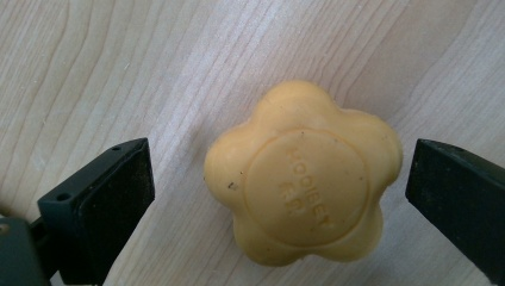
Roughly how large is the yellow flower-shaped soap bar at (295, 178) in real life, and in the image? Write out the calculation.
True size: about 6.0 cm
Edge pixels: (218, 139), (381, 222)
Size in the image = sqrt((381 - 218)^2 + (222 - 139)^2) = 183 px
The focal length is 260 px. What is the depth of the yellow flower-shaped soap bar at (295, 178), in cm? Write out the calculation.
Depth = focal length * true size / size in the image = 260 * 6.0 / 183 = 8.5 cm
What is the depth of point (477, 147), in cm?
10.7
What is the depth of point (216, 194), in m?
0.087
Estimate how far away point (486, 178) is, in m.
0.063
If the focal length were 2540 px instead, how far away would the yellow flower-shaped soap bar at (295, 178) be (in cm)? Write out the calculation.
Depth = focal length * true size / size in the image = 2540 * 6.0 / 183 = 83.3 cm
